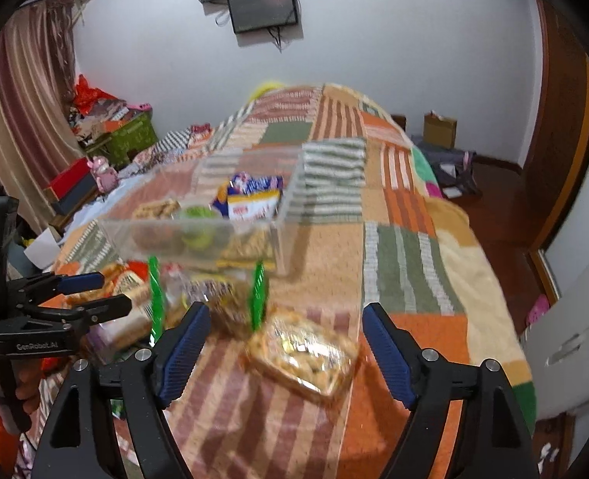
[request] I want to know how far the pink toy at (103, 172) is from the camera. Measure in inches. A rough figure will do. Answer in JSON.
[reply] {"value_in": 33}
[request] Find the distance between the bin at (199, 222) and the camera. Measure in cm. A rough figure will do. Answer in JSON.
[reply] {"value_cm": 20}
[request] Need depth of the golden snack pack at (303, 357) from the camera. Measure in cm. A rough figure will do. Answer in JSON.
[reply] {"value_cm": 14}
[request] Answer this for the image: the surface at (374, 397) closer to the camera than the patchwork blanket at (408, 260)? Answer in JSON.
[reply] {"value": true}
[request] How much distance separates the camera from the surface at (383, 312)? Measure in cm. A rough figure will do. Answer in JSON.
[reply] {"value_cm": 10}
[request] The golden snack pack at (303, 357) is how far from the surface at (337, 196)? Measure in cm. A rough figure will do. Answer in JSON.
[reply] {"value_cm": 24}
